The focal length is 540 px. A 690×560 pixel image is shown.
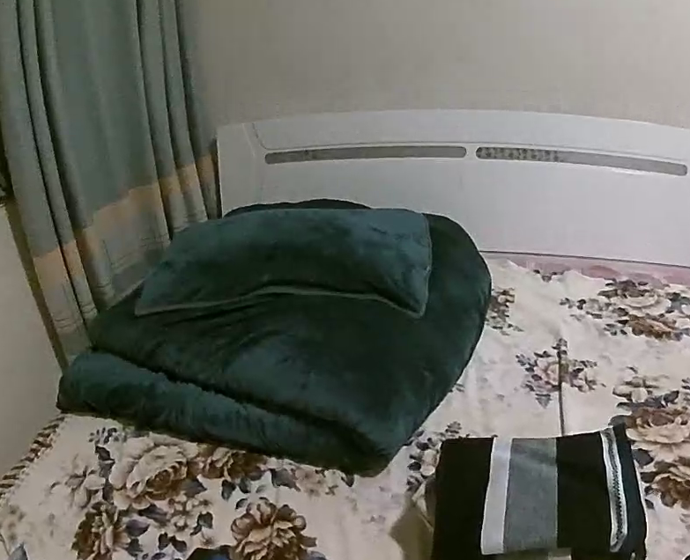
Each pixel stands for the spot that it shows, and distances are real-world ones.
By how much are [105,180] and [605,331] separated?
151.8 cm

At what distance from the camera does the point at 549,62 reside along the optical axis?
5.065ft

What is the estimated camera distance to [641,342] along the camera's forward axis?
1189 millimetres

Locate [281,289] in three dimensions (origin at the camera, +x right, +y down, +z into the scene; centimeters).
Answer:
(-14.2, 1.8, 119.5)

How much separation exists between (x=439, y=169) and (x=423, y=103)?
0.773 feet

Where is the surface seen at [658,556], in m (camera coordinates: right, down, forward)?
(0.485, 0.424, 0.650)

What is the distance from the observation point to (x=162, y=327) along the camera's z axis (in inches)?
46.10

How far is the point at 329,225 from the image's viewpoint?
1.31m

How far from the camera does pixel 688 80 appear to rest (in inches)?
55.31

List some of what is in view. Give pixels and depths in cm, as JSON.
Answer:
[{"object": "thick dark green folded quilt", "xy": [283, 335], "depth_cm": 106.7}, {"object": "white headboard", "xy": [477, 185], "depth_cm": 173.1}]

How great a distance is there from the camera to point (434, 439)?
0.98 meters

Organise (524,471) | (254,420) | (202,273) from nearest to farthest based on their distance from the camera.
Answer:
(524,471) < (254,420) < (202,273)

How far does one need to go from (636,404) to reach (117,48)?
1758 millimetres

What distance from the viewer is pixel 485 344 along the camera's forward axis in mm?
1254

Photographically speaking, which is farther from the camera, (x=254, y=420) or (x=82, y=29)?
(x=82, y=29)

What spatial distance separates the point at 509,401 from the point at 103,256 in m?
1.23

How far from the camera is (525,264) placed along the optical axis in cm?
162.4

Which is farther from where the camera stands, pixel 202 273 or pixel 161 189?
pixel 161 189
